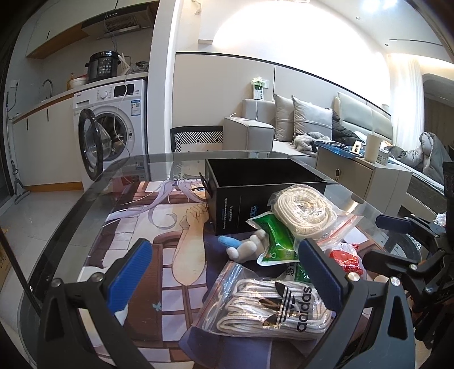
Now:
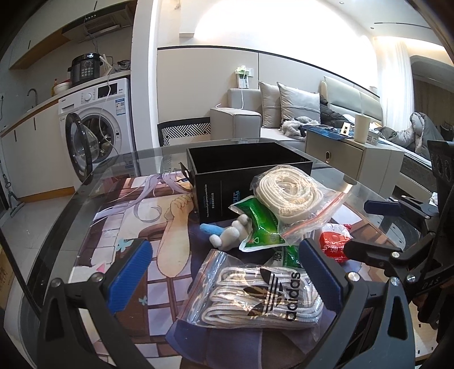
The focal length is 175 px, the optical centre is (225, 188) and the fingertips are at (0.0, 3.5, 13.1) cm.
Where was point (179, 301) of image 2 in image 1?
[194, 308]
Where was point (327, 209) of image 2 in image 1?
[340, 230]
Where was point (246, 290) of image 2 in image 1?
[261, 301]
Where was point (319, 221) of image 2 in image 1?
[332, 241]
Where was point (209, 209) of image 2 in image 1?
[226, 221]
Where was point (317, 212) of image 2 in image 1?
[330, 232]
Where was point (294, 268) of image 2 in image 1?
[306, 283]
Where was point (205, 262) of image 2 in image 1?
[222, 273]
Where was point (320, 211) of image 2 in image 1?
[334, 231]
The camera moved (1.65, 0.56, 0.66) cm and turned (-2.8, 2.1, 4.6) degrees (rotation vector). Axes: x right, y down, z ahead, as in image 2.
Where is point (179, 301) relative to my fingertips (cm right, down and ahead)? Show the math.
In image 1: (194, 308)
Lens distortion: too large to triangulate
Depth: about 13.3 cm
Right of the camera: about -4.3 cm
Down from the camera: about 10.4 cm
From the fingertips = (right, down, depth) - fingertips = (-4.3, 10.4, 13.3) - (0.0, 3.5, 13.1) = (-4.3, 6.9, 0.2) cm
Would the fingertips close on that exact spot? no
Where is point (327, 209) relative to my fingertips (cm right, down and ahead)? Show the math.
In image 1: (340, 230)
Lens distortion: too large to triangulate
Depth: about 14.1 cm
Right of the camera: about 9.4 cm
Down from the camera: about 1.9 cm
From the fingertips = (right, down, depth) - fingertips = (9.4, 1.9, 14.1) - (0.0, 3.5, 13.1) = (9.4, -1.6, 1.0) cm
Would the fingertips close on that exact spot? no
